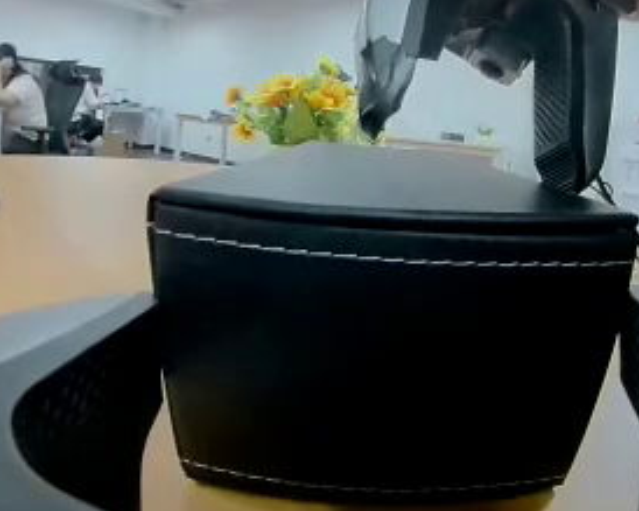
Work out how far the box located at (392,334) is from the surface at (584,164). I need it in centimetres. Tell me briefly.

Straight line: 9.2cm.

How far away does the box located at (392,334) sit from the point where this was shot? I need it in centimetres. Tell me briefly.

About 9.7cm from the camera.

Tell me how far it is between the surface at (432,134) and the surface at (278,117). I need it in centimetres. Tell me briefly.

They're about 330.5cm apart.

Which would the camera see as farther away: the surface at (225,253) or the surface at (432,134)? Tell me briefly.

The surface at (432,134) is further away.

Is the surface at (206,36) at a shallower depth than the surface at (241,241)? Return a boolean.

false

